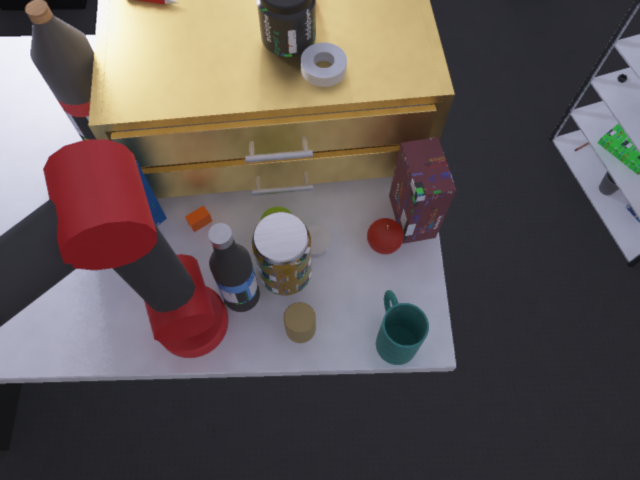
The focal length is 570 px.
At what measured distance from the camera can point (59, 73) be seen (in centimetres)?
84.4

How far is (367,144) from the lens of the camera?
913 millimetres

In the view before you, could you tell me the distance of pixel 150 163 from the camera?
895 mm

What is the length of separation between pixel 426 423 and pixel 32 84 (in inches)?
54.99

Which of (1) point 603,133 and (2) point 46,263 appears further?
(1) point 603,133

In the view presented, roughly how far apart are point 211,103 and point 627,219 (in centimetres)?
175.5

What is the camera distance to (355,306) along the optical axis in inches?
36.51

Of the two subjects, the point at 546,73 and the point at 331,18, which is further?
the point at 546,73

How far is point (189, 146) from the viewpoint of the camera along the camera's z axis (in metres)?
0.866

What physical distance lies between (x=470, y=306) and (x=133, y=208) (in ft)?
5.123

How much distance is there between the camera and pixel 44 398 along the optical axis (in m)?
1.769

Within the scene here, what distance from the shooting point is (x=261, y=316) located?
92.0cm

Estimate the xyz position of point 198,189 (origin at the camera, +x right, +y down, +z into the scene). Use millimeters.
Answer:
(-210, -87, 980)

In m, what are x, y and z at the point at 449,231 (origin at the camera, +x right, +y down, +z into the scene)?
(0.463, -0.030, 2.024)

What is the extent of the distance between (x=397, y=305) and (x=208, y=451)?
113.2 cm

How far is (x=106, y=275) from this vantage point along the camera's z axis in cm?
95.0

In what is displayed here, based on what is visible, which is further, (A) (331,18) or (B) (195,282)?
(A) (331,18)
